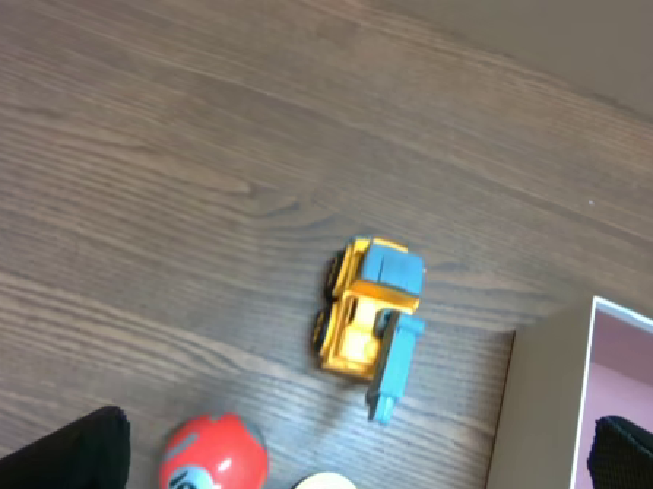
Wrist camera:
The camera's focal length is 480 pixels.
Question: I need to line up with the round red toy. How far sideways?
Answer: 7.4 cm left

Question: How far above or below the gripper's pointing line does the round red toy sit in the in-hand camera?
Answer: 12.4 cm down

Question: Would the hand remain short of the round red toy following a 8 cm forward move along its axis? True or false?
Answer: True

